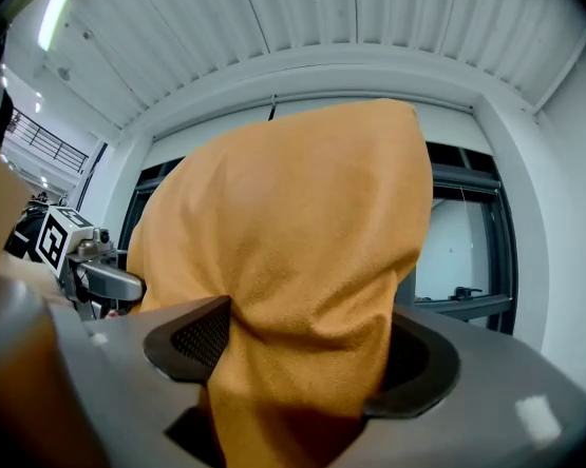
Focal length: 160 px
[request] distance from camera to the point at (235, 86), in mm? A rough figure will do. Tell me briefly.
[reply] Around 957 mm.
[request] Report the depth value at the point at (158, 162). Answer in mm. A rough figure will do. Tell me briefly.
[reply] Somewhere near 1290 mm.
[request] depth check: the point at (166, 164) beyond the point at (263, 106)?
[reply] yes
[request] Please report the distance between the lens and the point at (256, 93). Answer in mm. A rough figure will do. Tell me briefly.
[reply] 1014 mm or so.
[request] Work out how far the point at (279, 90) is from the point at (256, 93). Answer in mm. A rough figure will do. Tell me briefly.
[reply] Around 199 mm, point to point.
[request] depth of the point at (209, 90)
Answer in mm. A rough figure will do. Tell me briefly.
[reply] Close to 969 mm.
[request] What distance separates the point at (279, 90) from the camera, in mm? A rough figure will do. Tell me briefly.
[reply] That's 977 mm.
